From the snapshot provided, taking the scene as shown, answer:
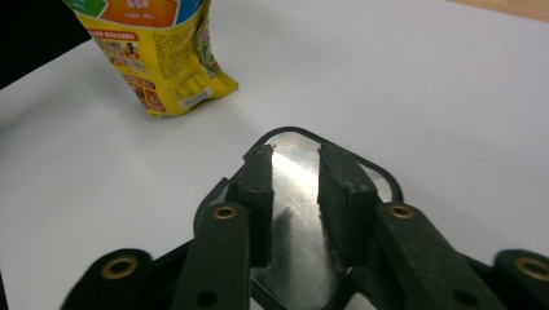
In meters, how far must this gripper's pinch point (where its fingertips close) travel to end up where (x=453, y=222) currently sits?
0.131

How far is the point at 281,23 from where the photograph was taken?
36.2 cm

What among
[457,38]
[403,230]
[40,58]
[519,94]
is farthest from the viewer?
[40,58]

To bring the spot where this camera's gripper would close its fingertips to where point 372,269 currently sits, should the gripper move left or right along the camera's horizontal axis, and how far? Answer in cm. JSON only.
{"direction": "right", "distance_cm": 1.8}

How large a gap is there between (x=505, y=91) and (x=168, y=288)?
0.281m

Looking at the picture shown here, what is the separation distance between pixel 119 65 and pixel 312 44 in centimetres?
20.3

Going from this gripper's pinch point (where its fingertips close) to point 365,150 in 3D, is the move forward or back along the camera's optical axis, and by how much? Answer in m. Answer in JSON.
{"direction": "forward", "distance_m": 0.113}

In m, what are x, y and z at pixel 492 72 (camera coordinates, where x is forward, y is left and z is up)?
(0.240, -0.189, 0.071)

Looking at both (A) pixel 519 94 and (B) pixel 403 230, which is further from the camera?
(A) pixel 519 94

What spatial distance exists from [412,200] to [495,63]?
158mm

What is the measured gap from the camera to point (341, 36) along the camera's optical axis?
31.8cm

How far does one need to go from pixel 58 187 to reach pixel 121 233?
104mm

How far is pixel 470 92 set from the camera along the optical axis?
23.4 centimetres

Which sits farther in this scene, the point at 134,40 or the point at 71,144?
the point at 71,144

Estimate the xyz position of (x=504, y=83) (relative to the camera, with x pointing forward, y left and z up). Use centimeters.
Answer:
(23.2, -19.2, 6.0)

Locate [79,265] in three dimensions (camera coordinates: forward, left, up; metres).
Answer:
(0.223, 0.155, -0.088)

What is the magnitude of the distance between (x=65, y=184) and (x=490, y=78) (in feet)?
1.332

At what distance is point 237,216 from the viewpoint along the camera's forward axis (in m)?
0.071

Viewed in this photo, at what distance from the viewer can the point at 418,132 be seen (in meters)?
0.223

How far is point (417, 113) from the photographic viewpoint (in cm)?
23.4

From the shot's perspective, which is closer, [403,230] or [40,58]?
[403,230]

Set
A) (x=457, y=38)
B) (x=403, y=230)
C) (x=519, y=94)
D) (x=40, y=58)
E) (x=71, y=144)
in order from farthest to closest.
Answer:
(x=40, y=58)
(x=71, y=144)
(x=457, y=38)
(x=519, y=94)
(x=403, y=230)

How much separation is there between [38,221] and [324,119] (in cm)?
28.0

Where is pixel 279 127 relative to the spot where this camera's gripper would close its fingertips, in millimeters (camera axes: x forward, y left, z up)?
(147, 4, 34)

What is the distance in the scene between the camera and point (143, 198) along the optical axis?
24.8 cm

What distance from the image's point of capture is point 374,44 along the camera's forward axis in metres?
0.297

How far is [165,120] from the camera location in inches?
11.82
